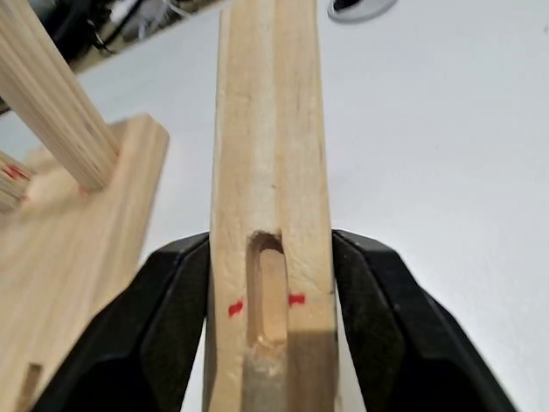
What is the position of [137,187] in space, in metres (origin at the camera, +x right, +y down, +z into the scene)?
(-0.099, -0.013, 0.194)

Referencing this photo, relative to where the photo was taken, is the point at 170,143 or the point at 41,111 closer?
the point at 41,111

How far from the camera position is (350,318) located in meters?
0.076

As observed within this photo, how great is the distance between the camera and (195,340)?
7.3 cm

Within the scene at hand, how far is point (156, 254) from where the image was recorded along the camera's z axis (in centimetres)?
7.2

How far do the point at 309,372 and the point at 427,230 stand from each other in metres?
0.092

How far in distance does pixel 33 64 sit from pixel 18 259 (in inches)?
5.17

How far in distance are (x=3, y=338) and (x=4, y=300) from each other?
28mm

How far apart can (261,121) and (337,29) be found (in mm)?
187

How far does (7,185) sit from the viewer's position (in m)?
0.210

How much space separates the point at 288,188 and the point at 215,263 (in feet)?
0.113

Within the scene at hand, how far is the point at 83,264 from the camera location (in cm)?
16.2

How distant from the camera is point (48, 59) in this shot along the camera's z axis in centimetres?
15.1

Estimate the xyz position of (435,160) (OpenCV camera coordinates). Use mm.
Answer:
(88, -24, 146)

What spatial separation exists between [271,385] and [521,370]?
0.313 ft

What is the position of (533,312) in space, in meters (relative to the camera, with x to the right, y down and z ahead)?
(0.102, 0.042, 0.101)

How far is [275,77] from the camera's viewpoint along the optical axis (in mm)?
106

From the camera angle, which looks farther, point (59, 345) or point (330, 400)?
point (59, 345)

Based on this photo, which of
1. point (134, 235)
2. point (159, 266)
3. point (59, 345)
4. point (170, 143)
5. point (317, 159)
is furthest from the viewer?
point (170, 143)

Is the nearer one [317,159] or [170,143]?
[317,159]

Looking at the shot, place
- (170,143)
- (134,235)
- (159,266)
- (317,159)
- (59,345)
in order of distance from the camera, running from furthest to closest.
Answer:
1. (170,143)
2. (134,235)
3. (59,345)
4. (317,159)
5. (159,266)

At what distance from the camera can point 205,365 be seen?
77 millimetres

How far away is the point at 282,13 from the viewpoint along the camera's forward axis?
0.377 feet
